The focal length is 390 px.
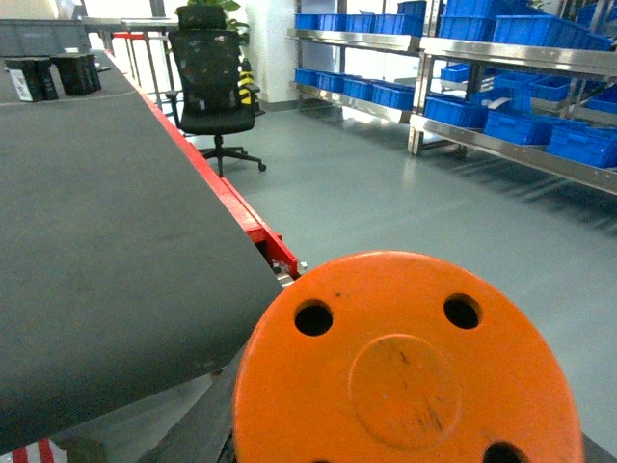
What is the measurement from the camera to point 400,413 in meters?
0.06

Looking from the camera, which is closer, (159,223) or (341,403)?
(341,403)

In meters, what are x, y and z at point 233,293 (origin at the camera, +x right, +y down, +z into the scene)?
(-0.098, 0.064, 0.468)

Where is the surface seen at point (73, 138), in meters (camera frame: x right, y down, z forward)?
(-0.616, -0.261, 0.984)

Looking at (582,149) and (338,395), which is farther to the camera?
(582,149)

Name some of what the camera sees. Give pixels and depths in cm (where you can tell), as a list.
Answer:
- orange cap [410, 370]: 6.8 cm
- black office chair [213, 72]

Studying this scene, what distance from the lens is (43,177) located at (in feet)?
2.50

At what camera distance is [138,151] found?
90.3 cm

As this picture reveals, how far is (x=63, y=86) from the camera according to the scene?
4.700 feet

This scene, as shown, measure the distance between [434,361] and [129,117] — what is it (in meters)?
1.32

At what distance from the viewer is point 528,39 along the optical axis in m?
2.25

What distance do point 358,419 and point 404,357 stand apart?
13 millimetres

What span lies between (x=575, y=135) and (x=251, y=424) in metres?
2.73

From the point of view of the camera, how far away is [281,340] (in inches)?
2.89

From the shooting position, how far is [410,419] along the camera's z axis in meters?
0.06

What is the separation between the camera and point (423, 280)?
0.08m

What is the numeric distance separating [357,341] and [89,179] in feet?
2.72

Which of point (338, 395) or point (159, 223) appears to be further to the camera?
point (159, 223)
